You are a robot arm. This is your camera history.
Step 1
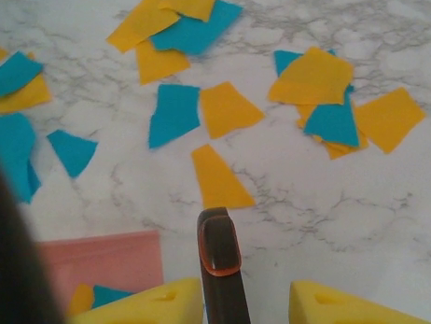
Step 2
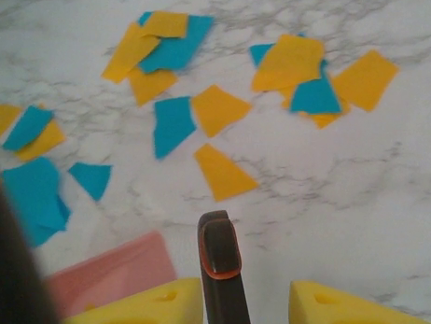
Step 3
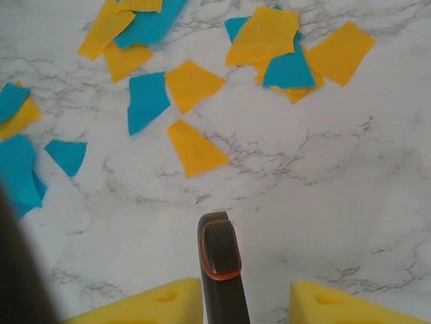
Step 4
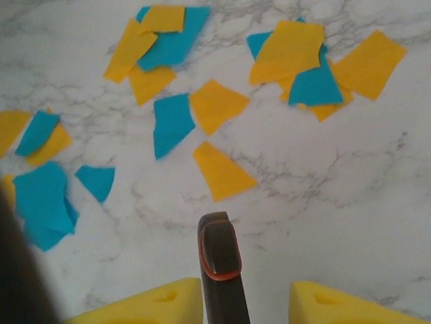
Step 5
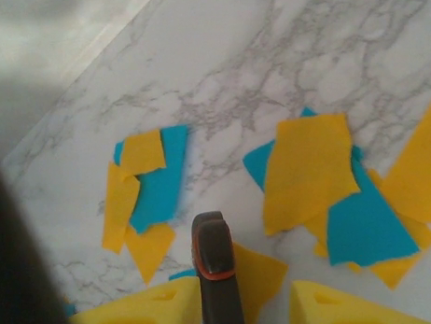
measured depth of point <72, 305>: 14.1 inches
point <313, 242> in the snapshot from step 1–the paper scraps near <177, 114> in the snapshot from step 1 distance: 6.4 inches
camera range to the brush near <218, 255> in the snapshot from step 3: 6.2 inches
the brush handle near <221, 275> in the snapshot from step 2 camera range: 6.0 inches
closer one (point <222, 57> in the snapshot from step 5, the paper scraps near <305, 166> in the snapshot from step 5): the paper scraps near <305, 166> in the snapshot from step 5
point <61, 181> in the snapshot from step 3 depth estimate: 14.4 inches
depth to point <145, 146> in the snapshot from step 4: 14.5 inches
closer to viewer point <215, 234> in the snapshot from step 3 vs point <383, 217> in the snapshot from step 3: point <215, 234> in the snapshot from step 3
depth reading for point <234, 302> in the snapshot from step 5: 6.0 inches
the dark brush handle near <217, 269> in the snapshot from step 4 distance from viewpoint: 6.0 inches
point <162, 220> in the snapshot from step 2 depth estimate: 13.1 inches
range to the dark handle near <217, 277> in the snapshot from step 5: 6.0 inches
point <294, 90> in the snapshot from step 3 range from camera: 12.8 inches
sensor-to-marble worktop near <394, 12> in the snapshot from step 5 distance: 8.0 inches
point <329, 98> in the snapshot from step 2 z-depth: 13.1 inches
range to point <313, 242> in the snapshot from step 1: 10.9 inches
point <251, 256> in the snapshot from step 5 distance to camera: 9.4 inches
